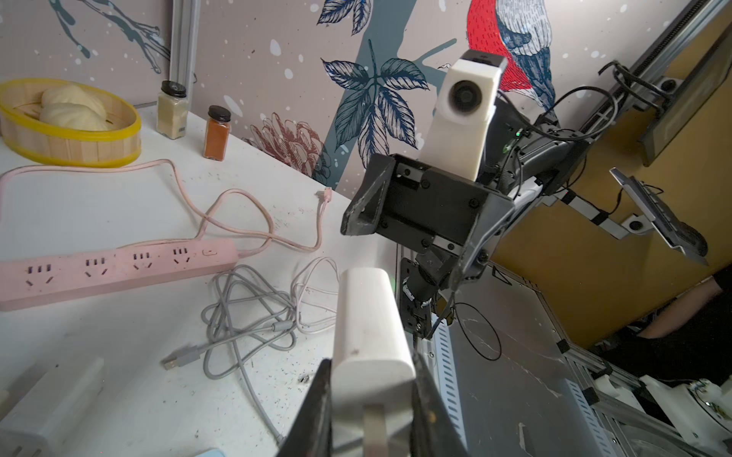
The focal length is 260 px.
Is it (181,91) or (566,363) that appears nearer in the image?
(181,91)

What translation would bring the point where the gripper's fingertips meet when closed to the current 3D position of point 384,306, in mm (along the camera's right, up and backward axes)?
(8, 20, -5)

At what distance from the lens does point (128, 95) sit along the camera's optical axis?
635 millimetres

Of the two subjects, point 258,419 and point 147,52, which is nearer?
point 258,419

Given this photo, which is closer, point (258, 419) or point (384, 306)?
point (384, 306)

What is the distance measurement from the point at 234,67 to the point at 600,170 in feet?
3.36

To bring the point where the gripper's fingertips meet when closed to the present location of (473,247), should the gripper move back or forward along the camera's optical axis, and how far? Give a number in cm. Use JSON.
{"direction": "forward", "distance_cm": 6.5}

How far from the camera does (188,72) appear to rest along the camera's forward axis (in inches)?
28.16

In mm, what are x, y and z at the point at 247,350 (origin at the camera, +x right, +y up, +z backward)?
(-157, -159, -345)

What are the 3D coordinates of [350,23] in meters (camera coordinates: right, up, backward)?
(-0.034, 0.453, -0.620)

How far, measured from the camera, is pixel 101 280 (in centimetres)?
30.1

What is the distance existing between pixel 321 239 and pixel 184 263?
260 mm

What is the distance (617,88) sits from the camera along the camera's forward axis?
595mm

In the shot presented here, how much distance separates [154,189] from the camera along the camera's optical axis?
0.46 meters

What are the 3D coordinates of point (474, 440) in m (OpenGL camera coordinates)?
(0.172, -0.317, -0.401)

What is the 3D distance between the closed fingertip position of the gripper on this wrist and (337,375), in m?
0.02

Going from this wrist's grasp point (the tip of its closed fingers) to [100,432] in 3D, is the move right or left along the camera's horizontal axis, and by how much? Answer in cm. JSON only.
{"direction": "left", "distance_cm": 24.5}

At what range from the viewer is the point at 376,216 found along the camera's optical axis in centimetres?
22.2

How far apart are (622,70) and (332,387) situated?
0.68m

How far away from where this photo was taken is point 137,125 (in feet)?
1.53

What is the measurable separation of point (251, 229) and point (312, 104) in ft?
1.31

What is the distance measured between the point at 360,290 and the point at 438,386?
1.392 feet

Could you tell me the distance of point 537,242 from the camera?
887 millimetres

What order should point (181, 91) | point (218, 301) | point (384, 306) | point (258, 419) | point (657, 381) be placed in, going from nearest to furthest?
point (384, 306)
point (258, 419)
point (218, 301)
point (181, 91)
point (657, 381)

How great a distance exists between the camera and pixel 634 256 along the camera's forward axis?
2.846 ft

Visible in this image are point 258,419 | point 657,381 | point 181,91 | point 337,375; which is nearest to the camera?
point 337,375

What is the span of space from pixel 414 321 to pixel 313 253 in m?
0.24
